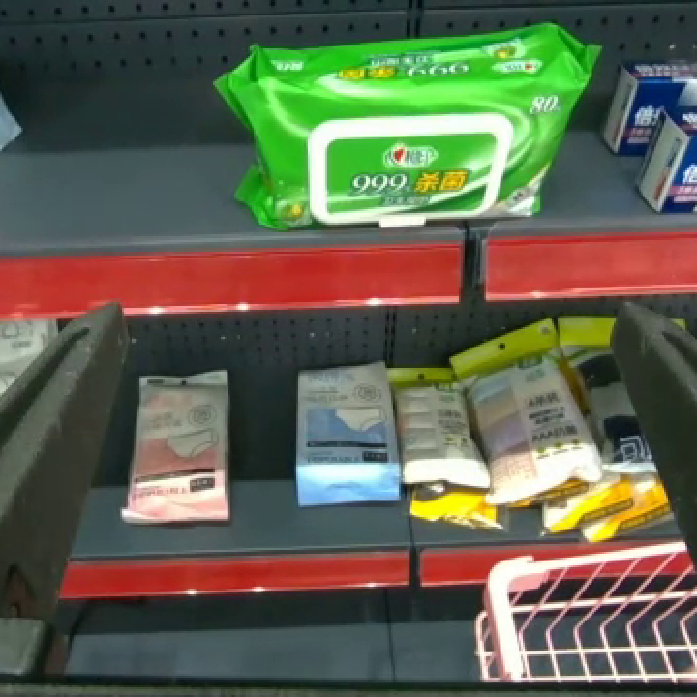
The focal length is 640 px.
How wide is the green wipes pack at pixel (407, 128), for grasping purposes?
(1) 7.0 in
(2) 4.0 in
2
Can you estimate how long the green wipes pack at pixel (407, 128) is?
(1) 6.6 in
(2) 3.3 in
1
